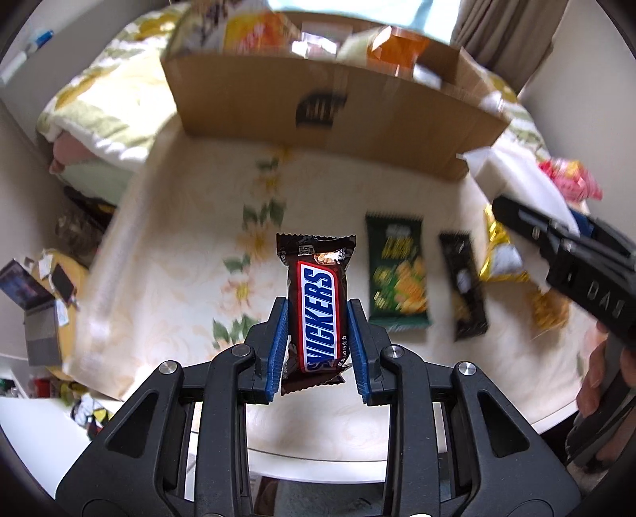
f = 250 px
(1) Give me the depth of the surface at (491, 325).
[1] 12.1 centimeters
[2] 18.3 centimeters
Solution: [2] 18.3 centimeters
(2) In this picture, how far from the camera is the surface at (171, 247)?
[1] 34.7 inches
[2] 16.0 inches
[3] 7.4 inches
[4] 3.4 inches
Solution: [3] 7.4 inches
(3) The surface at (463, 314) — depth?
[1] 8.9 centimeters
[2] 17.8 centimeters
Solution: [2] 17.8 centimeters
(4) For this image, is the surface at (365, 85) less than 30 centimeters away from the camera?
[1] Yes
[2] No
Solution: [1] Yes
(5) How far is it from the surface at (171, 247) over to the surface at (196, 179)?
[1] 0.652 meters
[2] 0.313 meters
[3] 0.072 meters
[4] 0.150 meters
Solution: [3] 0.072 meters
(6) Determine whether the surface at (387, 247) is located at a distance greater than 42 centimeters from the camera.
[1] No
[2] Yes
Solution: [1] No
